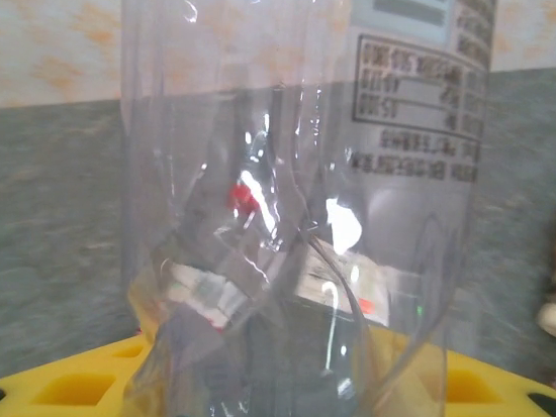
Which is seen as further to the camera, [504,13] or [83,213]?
[504,13]

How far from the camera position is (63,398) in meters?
0.070

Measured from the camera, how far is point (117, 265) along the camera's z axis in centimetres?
39.4

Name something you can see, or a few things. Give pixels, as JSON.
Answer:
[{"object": "clear plastic bottle", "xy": [292, 161]}]

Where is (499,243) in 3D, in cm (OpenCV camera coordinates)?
(23.6, 3.8, 43.5)

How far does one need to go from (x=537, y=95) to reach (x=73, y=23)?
1.983ft

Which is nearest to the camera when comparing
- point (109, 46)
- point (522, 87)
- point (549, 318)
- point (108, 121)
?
point (549, 318)

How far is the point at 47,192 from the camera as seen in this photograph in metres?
0.433

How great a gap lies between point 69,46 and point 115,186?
0.585 ft

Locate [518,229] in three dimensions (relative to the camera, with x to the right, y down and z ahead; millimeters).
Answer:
(261, 23, 445)

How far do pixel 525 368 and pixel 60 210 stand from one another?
48.5 centimetres

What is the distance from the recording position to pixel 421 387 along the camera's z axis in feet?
0.227

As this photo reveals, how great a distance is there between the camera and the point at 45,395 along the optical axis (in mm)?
65

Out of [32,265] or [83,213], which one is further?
[83,213]

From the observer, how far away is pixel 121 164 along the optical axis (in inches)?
18.06

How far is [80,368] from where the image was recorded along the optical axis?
7.0 centimetres

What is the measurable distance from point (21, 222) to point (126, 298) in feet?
0.502

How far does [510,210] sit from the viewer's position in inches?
18.02
